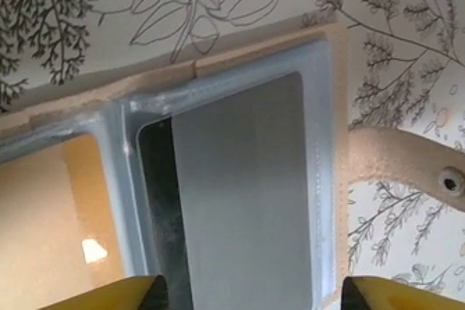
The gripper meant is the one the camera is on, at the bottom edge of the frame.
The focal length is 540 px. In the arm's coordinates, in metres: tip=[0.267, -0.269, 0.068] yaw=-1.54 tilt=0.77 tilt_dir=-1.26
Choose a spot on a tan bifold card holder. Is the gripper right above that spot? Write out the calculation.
Tan bifold card holder: pixel (205, 171)
Spot straight below the gripper: (122, 216)
Offset right in the image ≈ 0.024 m
Offset up in the image ≈ 0.004 m
Image right, in the arm's axes = (cos(yaw), sin(yaw)) = (cos(-1.54), sin(-1.54)) = (0.031, -1.000)
Image up, in the arm's axes = (-sin(yaw), cos(yaw)) = (1.000, 0.031)
Move = offset right × image right + offset up × image up = 0.024 × (0.031, -1.000) + 0.004 × (1.000, 0.031) = (0.005, -0.024) m
Goal = tip + move = (0.267, -0.269) + (0.005, -0.024) = (0.272, -0.293) m
Distance to move = √(0.005² + (-0.024)²) = 0.025 m
Lined up (within 0.02 m)? 0.025 ≥ 0.02, so no
